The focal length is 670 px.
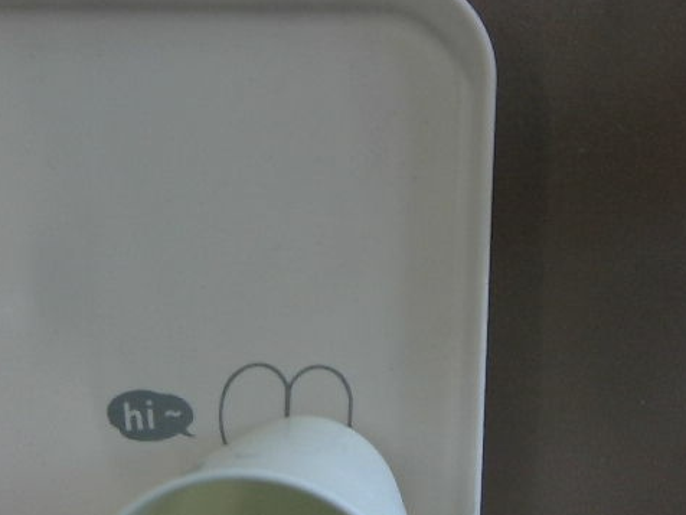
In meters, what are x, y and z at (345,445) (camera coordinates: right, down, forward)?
(0.001, 0.053, 0.193)

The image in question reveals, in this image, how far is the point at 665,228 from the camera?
0.201m

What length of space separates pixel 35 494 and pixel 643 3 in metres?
0.247

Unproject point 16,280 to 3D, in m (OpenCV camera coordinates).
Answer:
(-0.108, 0.008, 0.220)

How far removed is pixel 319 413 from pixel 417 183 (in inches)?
3.06

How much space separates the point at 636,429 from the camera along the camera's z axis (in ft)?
0.664

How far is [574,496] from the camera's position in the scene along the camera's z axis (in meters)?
0.205

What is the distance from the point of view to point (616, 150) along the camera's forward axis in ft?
0.661

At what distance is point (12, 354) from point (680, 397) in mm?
211

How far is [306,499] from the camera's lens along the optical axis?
210 millimetres

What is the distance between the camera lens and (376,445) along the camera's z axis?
209mm

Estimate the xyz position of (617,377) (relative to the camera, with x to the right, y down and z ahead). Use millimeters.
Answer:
(82, 36, 203)

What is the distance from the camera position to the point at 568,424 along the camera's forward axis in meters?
0.204

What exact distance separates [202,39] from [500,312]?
0.129 metres

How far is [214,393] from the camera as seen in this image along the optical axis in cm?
21.4

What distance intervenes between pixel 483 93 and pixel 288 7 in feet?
0.222

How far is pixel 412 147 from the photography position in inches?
8.12

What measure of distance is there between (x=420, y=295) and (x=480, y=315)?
1.9 centimetres
